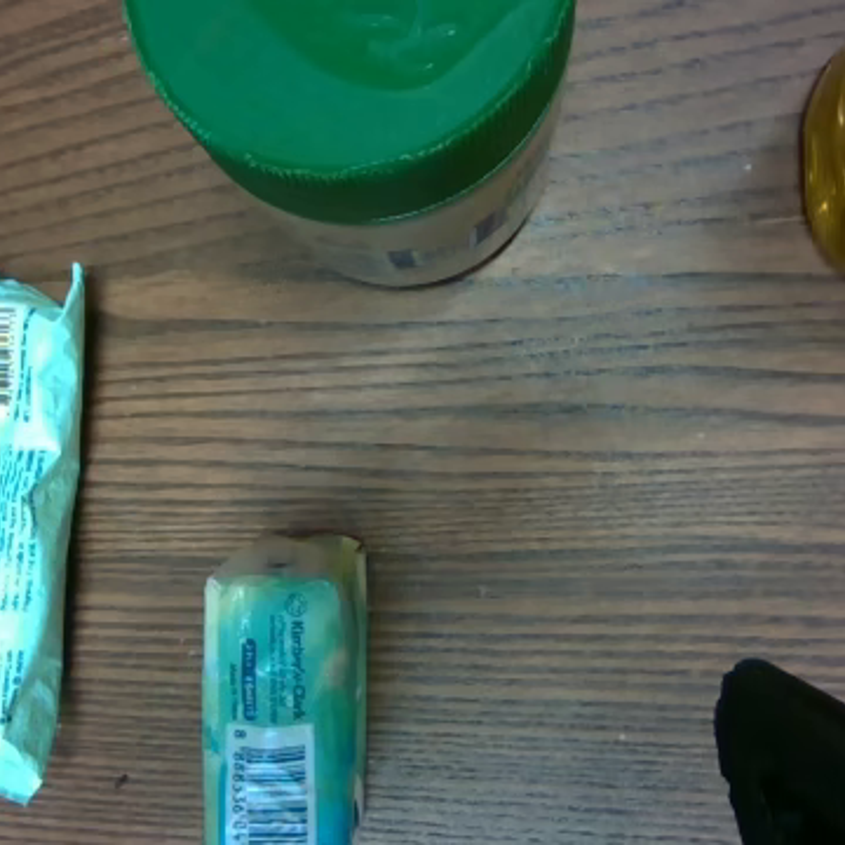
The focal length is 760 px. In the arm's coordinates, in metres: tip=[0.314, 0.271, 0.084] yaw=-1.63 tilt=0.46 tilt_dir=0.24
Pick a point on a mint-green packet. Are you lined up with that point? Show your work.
Mint-green packet: at (285, 595)
Going straight down, the gripper lands at: (411, 567)
Offset right in the image ~ -0.019 m
Offset up in the image ~ 0.003 m
Image right, in the arm's axes = (cos(yaw), sin(yaw)) = (cos(-1.63), sin(-1.63)) = (-0.059, -0.998)
Image up, in the arm's axes = (-sin(yaw), cos(yaw)) = (0.998, -0.059)
Move = offset right * image right + offset up * image up = -0.019 * (-0.059, -0.998) + 0.003 * (0.998, -0.059) = (0.004, 0.019) m
Goal = tip + move = (0.314, 0.271) + (0.004, 0.019) = (0.318, 0.290) m
Length of the move = sqrt(0.004**2 + 0.019**2) = 0.019 m
Lined up (within 0.02 m)? 0.019 < 0.02, so yes
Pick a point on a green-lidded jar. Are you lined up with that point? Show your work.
Green-lidded jar: at (369, 106)
Going straight down, the gripper lands at: (411, 567)
Offset right in the image ~ 0.000 m
Offset up in the image ~ 0.078 m
Image right, in the arm's axes = (cos(yaw), sin(yaw)) = (cos(-1.63), sin(-1.63)) = (-0.059, -0.998)
Image up, in the arm's axes = (-sin(yaw), cos(yaw)) = (0.998, -0.059)
Move = offset right * image right + offset up * image up = 0.000 * (-0.059, -0.998) + 0.078 * (0.998, -0.059) = (0.078, -0.005) m
Goal = tip + move = (0.314, 0.271) + (0.078, -0.005) = (0.392, 0.266) m
Length of the move = sqrt(0.078**2 + (-0.005)**2) = 0.078 m
Lined up (within 0.02 m)? 0.078 >= 0.02, so no
